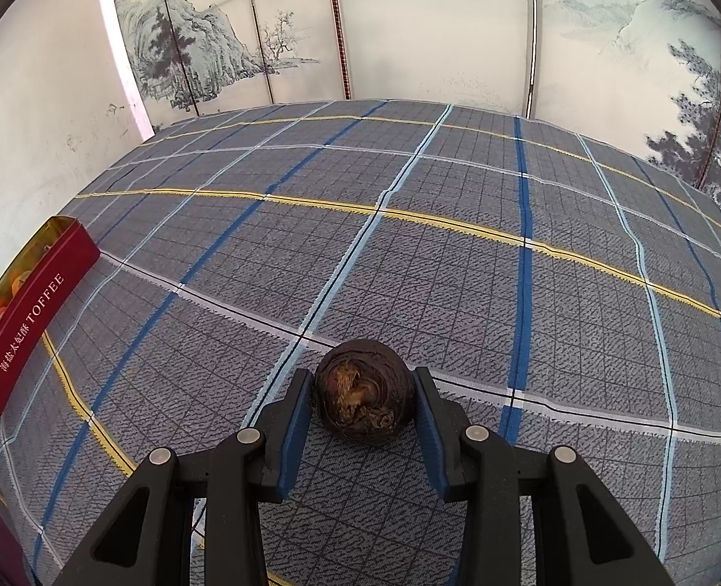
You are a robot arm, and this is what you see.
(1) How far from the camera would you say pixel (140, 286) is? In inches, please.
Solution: 7.5 inches.
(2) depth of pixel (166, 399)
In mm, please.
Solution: 129 millimeters.
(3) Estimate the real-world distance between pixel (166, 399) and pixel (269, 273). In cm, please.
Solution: 9.6 centimeters.
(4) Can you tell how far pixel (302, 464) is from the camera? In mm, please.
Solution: 107 millimeters.
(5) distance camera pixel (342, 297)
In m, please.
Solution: 0.162 meters.
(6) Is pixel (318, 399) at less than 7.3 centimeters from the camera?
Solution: No.
